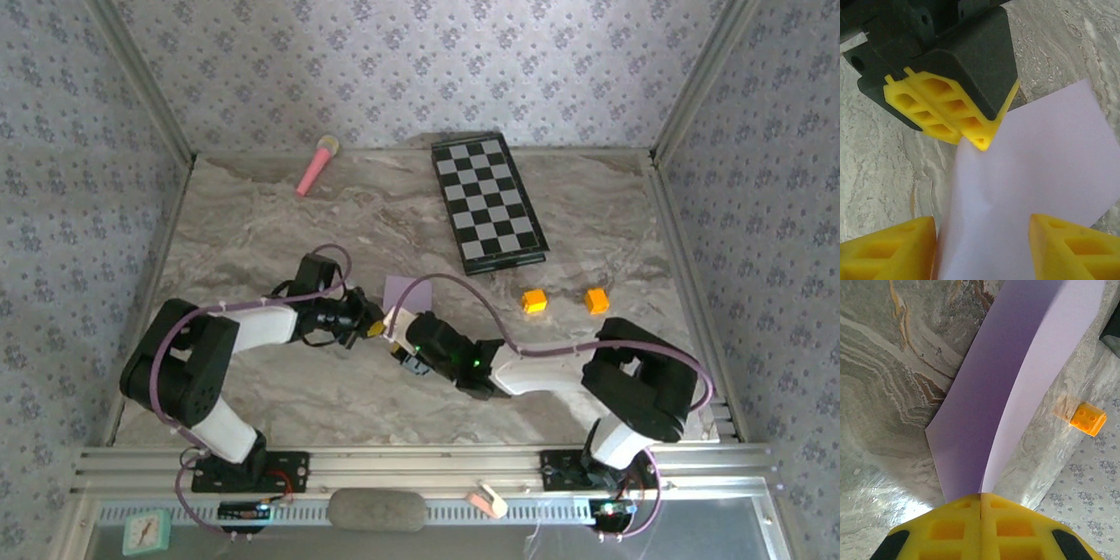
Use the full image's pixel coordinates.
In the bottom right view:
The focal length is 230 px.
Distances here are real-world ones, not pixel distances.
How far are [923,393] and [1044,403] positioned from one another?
0.464ft

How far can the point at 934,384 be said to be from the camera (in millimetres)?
85

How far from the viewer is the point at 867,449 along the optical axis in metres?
0.076

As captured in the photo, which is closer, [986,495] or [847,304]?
[847,304]

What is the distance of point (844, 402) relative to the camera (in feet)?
0.201

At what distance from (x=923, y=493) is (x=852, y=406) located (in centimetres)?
7.2

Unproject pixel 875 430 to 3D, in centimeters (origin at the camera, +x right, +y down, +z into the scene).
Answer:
(-3.4, 0.3, 7.5)

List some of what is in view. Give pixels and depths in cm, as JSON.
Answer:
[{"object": "sheet", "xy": [1002, 397], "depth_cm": 8.3}]

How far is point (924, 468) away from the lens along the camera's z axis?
0.358ft

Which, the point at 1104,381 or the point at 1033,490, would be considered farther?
the point at 1033,490

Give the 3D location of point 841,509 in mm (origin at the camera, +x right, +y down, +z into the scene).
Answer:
(-50, 33, 82)

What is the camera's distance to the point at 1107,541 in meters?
0.646

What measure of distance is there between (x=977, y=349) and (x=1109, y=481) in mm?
704

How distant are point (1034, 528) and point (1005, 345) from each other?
6.0 centimetres

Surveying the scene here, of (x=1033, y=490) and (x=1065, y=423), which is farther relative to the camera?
(x=1033, y=490)

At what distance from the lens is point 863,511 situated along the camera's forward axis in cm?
9.2

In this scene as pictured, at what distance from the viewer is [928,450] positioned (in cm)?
10.4

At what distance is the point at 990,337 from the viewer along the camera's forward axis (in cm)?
8.4
